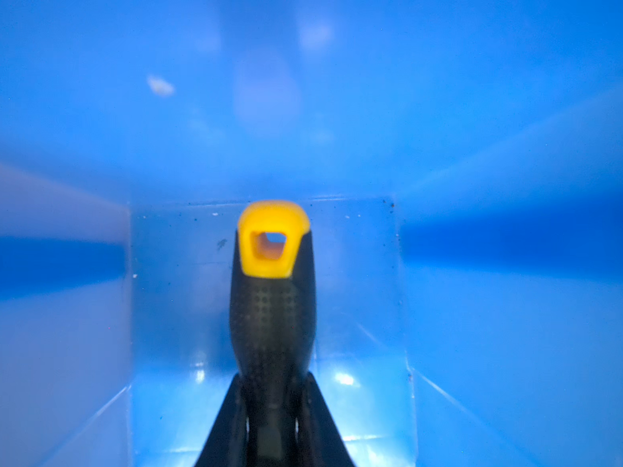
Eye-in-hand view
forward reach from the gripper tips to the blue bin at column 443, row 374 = 0.5 cm.
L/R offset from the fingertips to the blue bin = Right: 6.3 cm.
